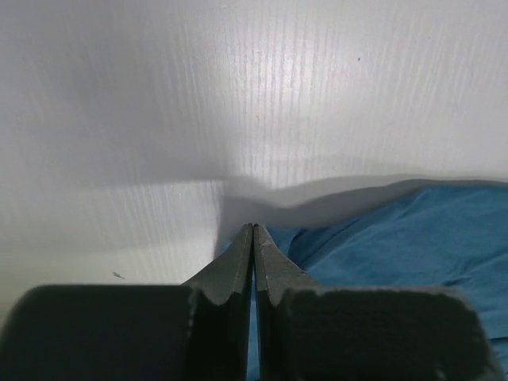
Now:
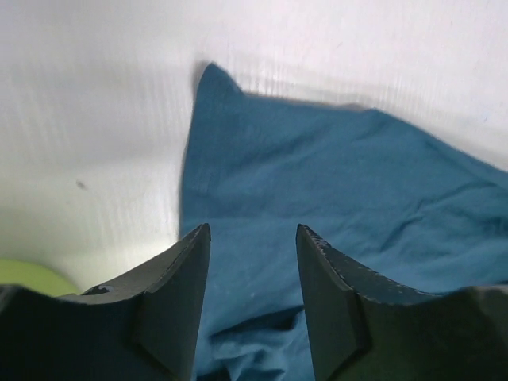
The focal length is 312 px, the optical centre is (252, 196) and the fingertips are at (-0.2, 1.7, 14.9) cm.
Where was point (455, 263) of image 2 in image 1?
[498, 315]
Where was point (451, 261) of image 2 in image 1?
[495, 314]
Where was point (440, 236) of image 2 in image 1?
[484, 295]
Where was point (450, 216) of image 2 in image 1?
[500, 273]
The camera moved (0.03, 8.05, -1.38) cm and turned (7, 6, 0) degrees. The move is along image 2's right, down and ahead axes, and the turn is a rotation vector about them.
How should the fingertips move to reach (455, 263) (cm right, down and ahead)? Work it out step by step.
Same point in image 1: (498, 315)
Lens distortion: small
Without the rotation = (498, 315) rotated by (-7, -6, 0) degrees = (460, 350)
Disparity in y = 350 − 263 = 87 px
Pixels from centre = 350 − 196 = 154 px
Depth = (focal length × move down − pixels from centre × move ahead) ÷ disparity = (312 × 8.05 − 154 × (-1.38)) ÷ 87 = (2511.6 − (-212.52)) ÷ 87 = 2724.12 ÷ 87 = 31.3 cm
Right of the camera ≈ 20.7 cm
Down from the camera ≈ 6.8 cm
From the fingertips = (right, down, depth) − fingertips = (20.7, 6.8, 31.3) − (-0.2, 1.7, 14.9) = (20.9, 5.1, 16.4) cm
Between the fingers? no
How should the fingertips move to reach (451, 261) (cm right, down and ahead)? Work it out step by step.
Same point in image 1: (495, 314)
Lens distortion: small
Without the rotation = (495, 314) rotated by (-7, -6, 0) degrees = (457, 349)
Disparity in y = 349 − 261 = 88 px
Pixels from centre = 349 − 196 = 153 px
Depth = (focal length × move down − pixels from centre × move ahead) ÷ disparity = (312 × 8.05 − 153 × (-1.38)) ÷ 88 = (2511.6 − (-211.14)) ÷ 88 = 2722.74 ÷ 88 = 30.9 cm
Right of the camera ≈ 20.1 cm
Down from the camera ≈ 6.6 cm
From the fingertips = (right, down, depth) − fingertips = (20.1, 6.6, 30.9) − (-0.2, 1.7, 14.9) = (20.3, 4.9, 16.0) cm
Between the fingers? no
